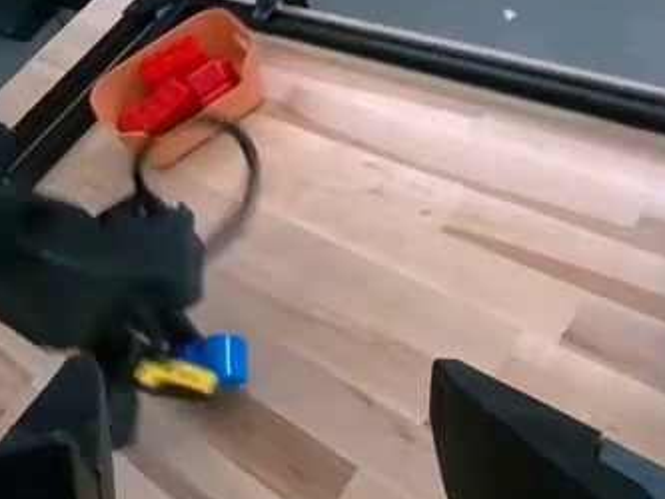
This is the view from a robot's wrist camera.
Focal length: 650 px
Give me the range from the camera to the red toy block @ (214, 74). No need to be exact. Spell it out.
twenty-three inches
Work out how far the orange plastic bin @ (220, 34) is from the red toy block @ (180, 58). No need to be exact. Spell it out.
two inches
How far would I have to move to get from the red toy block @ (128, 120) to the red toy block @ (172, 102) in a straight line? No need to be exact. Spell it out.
two inches
